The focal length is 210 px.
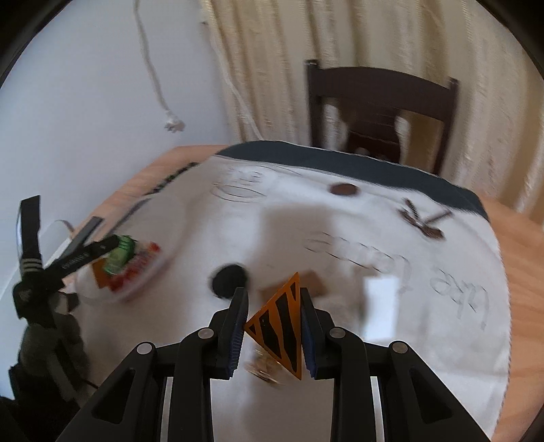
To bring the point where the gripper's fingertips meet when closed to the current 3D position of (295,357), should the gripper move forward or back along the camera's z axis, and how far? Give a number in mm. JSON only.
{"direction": "back", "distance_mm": 37}

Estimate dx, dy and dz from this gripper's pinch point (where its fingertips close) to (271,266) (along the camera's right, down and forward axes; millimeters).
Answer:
(-3, -7, 98)

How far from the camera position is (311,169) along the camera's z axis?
14.08 inches

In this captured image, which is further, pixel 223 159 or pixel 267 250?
pixel 223 159

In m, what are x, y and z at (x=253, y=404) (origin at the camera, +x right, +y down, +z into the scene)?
(-0.016, 0.133, 0.130)

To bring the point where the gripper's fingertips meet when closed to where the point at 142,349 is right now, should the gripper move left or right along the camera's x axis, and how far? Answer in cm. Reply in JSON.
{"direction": "left", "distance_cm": 5.1}

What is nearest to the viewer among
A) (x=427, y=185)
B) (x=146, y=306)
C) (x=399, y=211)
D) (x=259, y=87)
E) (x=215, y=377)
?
(x=215, y=377)

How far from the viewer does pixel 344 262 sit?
21.7cm

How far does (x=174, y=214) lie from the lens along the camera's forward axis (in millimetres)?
324

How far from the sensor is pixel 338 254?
0.740 ft

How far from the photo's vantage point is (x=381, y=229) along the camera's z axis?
23.9cm

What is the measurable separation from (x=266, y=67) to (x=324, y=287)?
65.8 centimetres

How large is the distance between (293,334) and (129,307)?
22.5 cm

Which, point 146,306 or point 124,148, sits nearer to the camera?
point 146,306

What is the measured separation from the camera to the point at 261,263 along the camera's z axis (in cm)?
23.2

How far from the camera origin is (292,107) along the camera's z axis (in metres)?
0.54

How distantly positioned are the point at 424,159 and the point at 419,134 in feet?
0.24

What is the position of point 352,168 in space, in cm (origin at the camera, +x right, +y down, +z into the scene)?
(14.3, -12.7, 34.2)

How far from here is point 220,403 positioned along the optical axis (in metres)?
0.13

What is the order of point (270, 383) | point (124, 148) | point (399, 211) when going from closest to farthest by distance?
point (270, 383) < point (399, 211) < point (124, 148)

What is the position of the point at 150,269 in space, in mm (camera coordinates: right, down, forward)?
(-139, 34, 206)

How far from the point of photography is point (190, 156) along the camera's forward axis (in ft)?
1.72

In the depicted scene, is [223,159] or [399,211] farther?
[223,159]

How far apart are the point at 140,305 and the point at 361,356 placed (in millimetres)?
247

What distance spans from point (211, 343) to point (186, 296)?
0.526 ft

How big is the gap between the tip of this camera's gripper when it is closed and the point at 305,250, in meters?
0.12

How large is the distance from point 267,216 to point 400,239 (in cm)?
17.8
